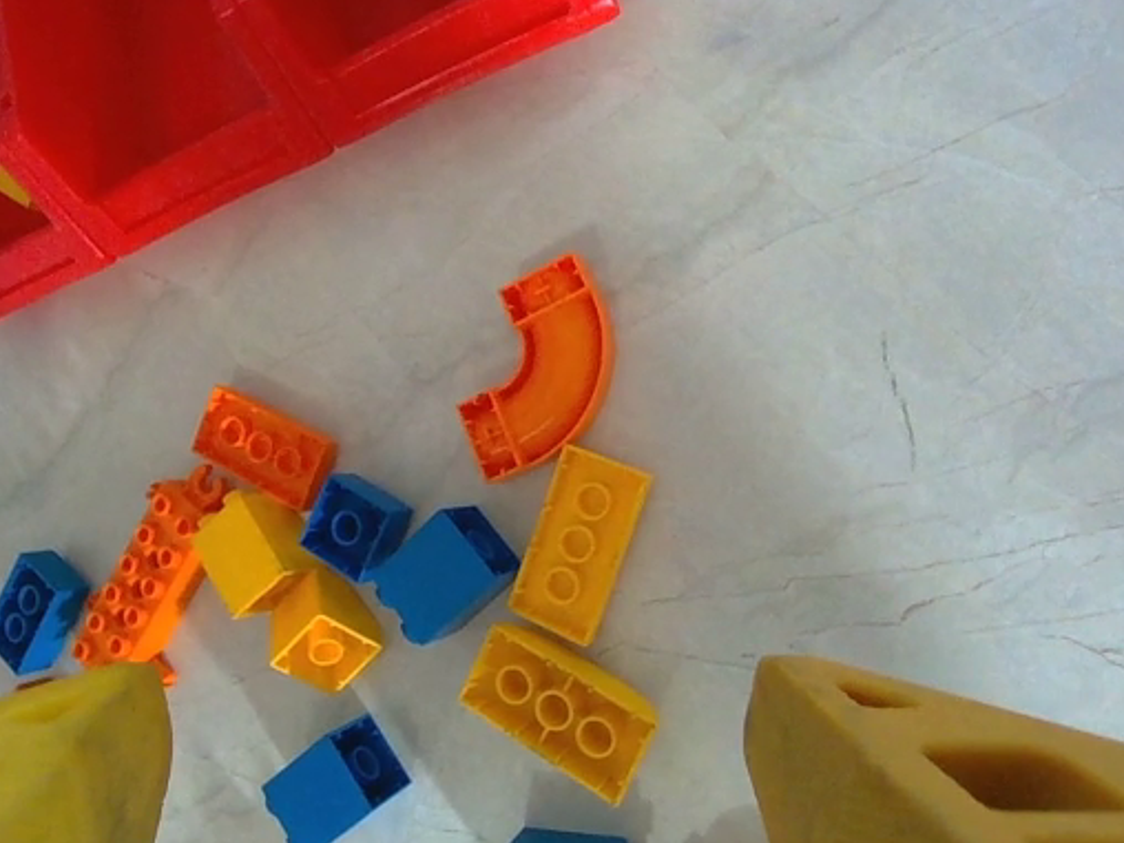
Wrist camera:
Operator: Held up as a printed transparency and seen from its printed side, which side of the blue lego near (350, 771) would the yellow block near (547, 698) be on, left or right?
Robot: Right
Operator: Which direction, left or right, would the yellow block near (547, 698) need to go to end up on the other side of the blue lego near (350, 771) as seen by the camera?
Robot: Left
